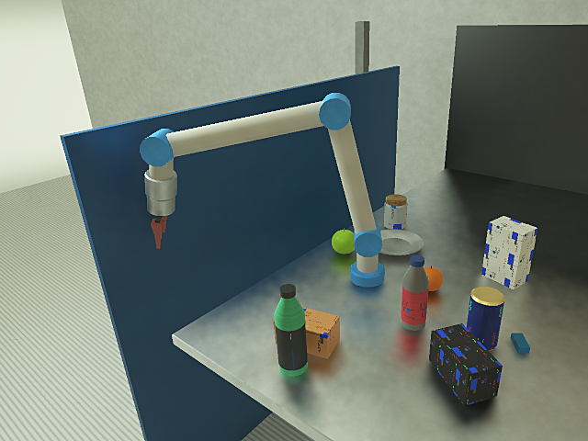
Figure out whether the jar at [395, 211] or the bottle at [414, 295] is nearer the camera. The bottle, by the look of it.
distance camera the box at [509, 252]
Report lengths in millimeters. The depth is 1091 millimeters.
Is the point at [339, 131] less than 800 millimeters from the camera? no
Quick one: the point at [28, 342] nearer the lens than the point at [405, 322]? no
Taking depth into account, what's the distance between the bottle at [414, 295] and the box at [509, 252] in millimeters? Looks like 316 millimeters.
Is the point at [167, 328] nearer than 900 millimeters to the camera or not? no
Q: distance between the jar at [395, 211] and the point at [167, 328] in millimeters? 784 millimeters
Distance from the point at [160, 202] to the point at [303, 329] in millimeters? Somewhere around 494 millimeters.
